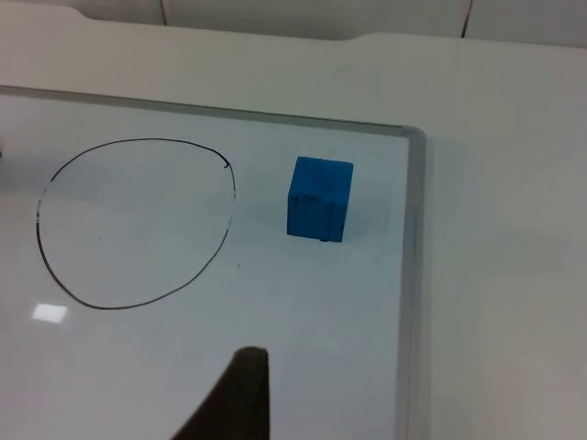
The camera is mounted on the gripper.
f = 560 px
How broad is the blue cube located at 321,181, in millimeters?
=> About 49 mm
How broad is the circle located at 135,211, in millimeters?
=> About 174 mm
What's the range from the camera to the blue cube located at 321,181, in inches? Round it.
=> About 18 in
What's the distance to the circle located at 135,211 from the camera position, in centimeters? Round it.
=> About 52 cm
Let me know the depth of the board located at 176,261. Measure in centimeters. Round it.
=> About 48 cm
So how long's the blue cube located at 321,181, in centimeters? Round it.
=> About 7 cm
